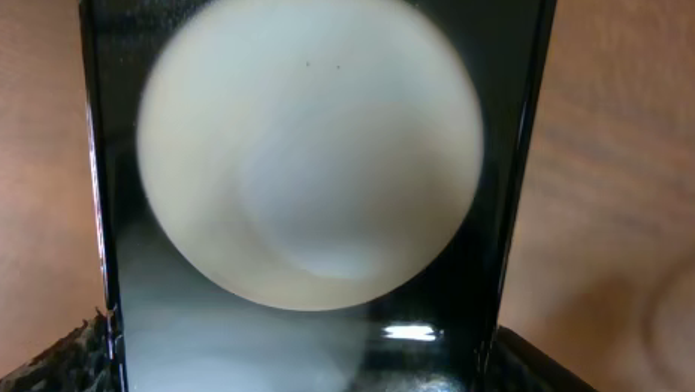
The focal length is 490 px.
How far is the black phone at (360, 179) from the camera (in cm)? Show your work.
True size ≈ 7.7 cm
Edge pixels: (94, 179), (520, 179)
Size in pixels = 520 - 94 = 426 px
Distance = focal length * true size / size in pixels = 490 * 7.7 / 426 = 8.9 cm
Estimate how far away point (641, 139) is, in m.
0.21
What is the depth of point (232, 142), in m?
0.09
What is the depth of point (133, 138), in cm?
8.4
